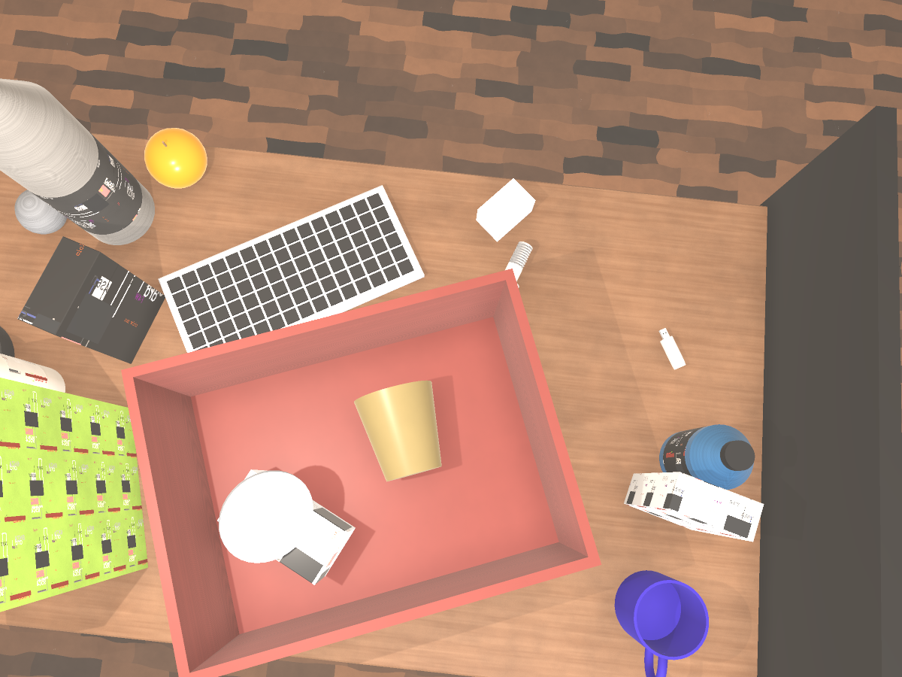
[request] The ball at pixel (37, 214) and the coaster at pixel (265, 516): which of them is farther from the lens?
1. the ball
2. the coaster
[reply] 1
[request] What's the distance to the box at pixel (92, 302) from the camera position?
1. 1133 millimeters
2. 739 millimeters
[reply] 2
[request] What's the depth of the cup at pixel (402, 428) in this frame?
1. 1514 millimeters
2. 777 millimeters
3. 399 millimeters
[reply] 2
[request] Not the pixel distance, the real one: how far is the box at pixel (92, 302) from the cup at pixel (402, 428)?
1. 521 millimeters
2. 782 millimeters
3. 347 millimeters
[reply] 3
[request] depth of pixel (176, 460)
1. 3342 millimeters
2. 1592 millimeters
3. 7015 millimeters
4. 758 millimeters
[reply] 4
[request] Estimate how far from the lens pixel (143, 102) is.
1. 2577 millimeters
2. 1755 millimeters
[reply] 2
